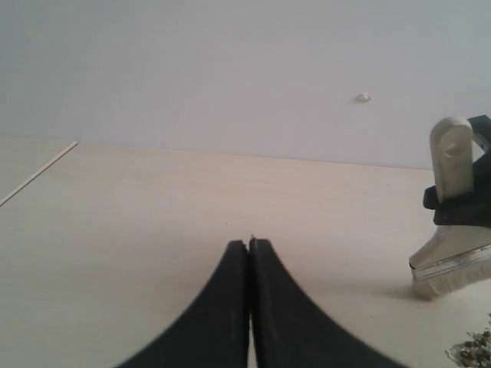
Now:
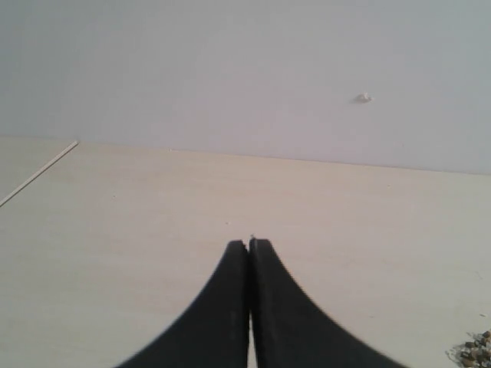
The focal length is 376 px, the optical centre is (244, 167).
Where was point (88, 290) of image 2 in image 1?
[88, 290]
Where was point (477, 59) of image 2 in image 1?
[476, 59]
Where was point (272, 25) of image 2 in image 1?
[272, 25]
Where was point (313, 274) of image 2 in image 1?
[313, 274]
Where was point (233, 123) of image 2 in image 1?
[233, 123]
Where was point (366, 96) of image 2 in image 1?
[366, 96]
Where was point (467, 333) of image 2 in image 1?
[467, 332]
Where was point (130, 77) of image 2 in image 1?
[129, 77]
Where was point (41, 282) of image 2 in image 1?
[41, 281]
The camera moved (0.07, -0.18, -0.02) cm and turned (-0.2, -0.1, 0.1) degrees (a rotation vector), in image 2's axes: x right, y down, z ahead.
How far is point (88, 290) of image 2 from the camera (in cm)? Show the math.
In image 1: (88, 290)
Lens distortion: small
With the camera's turn undone = (88, 290) rotated by (0.2, 0.1, -0.1) degrees = (89, 289)
Shift in x = 89 - 88 = 1 px, too small to triangulate
Estimated depth ~ 39.4 cm
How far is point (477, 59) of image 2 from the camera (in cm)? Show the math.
In image 1: (476, 59)
Lens distortion: small
With the camera's turn undone = (476, 59) rotated by (0.2, 0.1, -0.1) degrees = (477, 57)
Shift in y = 57 - 59 = -2 px, too small to triangulate
Estimated depth ~ 58.3 cm
